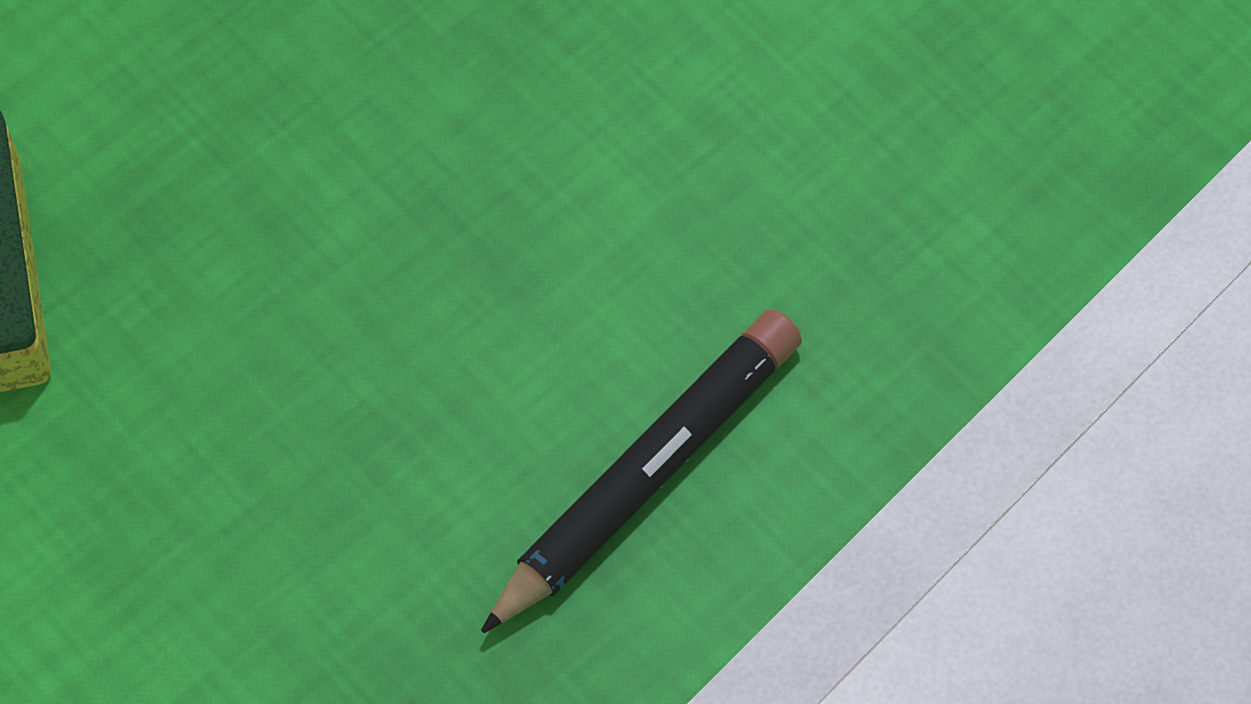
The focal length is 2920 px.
viewer distance to the marker at (647, 465)	27.4 inches.
pixel (1135, 600) camera depth	14.5 inches.
pixel (42, 482) to the marker at (647, 465) dist	5.8 inches.
viewer distance to pixel (534, 566)	26.9 inches.
pixel (1012, 79) behind pixel (945, 530) (depth)	15.1 inches.
estimated depth of pixel (239, 245)	29.0 inches.
pixel (42, 482) z distance from camera	27.9 inches.
lens-to-pixel (425, 580) distance	27.4 inches.
